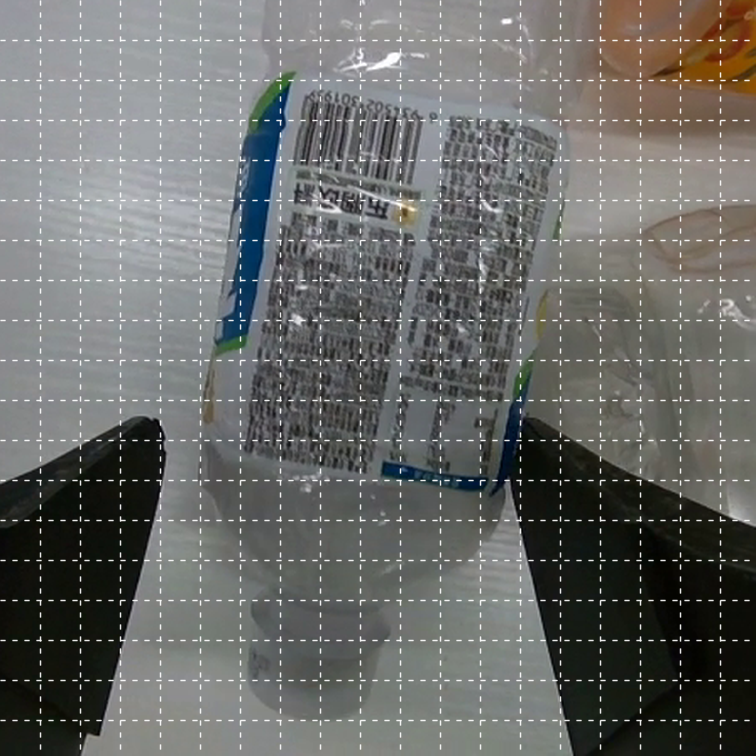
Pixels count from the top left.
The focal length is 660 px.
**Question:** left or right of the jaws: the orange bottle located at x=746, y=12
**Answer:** right

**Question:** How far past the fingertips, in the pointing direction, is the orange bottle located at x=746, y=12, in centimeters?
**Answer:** 4.2 cm

